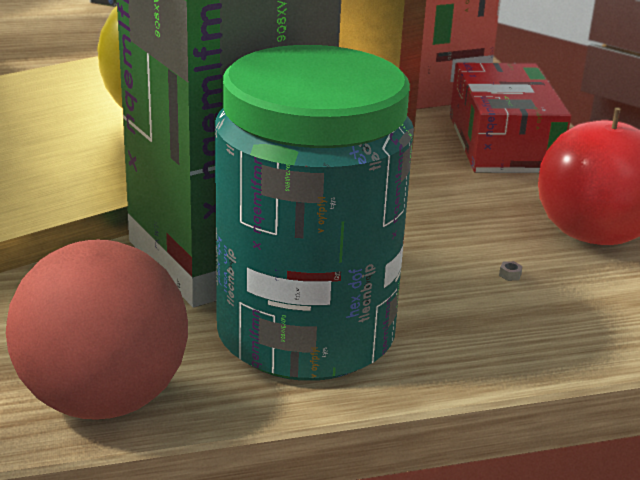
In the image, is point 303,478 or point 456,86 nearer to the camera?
point 303,478

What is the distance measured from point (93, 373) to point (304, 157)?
106 millimetres

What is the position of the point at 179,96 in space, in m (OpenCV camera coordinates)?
(-0.057, -0.058, 0.439)

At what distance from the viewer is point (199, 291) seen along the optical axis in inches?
18.86

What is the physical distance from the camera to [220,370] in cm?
44.3

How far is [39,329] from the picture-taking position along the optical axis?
377 mm

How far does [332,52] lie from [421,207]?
16.3 centimetres

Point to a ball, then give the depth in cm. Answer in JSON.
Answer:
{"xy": [97, 329], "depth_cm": 37.4}

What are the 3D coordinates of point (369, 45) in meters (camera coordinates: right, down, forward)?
(0.028, -0.111, 0.618)

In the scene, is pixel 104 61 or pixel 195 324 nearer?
pixel 195 324

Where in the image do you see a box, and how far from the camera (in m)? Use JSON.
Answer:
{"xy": [506, 116], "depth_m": 0.597}

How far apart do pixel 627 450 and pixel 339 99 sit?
1258mm

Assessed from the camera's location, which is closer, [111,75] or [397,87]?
[397,87]

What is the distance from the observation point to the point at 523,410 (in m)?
0.44

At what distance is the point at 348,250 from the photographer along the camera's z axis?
1.330ft

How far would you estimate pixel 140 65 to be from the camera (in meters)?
0.47

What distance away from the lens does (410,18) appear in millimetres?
592

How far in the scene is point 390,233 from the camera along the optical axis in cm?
41.6

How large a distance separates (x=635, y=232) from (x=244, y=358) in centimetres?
20.9
